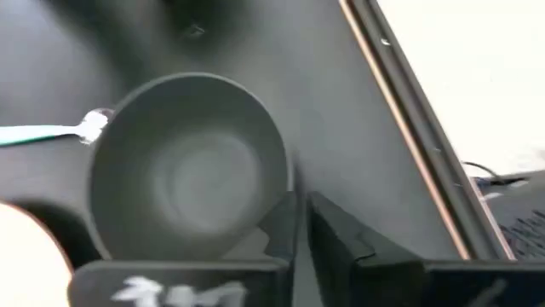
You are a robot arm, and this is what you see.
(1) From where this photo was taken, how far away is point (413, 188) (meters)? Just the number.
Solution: 0.231
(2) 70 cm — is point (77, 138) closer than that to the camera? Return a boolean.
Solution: true
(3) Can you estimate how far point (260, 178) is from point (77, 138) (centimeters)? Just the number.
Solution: 20.3
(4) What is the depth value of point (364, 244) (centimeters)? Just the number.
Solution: 6.4
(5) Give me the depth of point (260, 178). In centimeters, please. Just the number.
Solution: 23.2
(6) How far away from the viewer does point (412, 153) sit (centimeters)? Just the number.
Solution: 23.4
